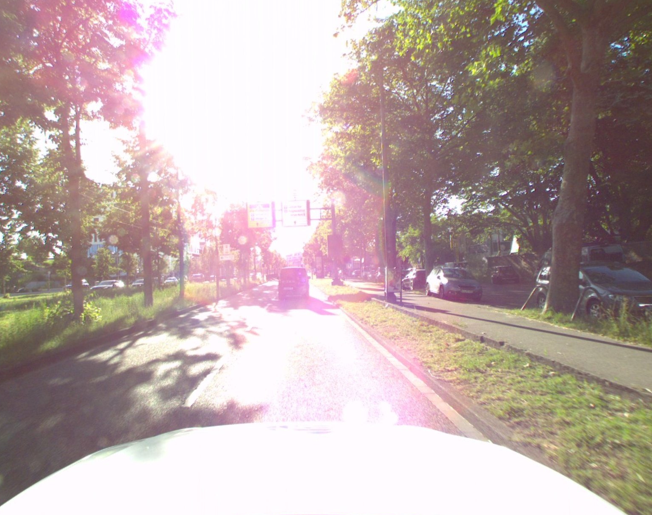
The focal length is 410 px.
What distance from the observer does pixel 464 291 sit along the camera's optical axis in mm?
18336

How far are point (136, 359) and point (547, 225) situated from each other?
44.2m

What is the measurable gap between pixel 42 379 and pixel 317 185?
41.8 meters

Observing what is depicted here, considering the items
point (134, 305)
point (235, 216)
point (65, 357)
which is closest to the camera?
point (65, 357)

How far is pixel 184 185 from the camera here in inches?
787

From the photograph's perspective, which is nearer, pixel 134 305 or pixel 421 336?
pixel 421 336

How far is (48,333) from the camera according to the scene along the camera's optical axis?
28.3ft

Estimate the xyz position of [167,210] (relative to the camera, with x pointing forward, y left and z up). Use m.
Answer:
(19.29, 7.72, 2.24)

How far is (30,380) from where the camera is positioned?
18.9ft

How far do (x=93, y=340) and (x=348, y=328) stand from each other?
6087 millimetres

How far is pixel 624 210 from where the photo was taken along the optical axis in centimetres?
2680

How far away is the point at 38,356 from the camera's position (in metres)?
6.81

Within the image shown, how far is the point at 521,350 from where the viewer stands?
601 cm

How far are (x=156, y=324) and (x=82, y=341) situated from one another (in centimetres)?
382

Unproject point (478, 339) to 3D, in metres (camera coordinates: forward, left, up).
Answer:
(7.29, -2.57, -1.40)

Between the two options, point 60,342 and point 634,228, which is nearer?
point 60,342

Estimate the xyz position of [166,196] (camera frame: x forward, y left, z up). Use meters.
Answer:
(18.80, 7.56, 2.84)

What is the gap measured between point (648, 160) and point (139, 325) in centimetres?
3070

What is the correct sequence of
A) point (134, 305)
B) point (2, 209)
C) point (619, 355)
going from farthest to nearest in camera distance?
point (2, 209), point (134, 305), point (619, 355)

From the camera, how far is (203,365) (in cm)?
669

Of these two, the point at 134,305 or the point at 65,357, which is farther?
the point at 134,305

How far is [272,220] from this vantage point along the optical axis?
116 feet

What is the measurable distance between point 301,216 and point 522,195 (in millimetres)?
17278
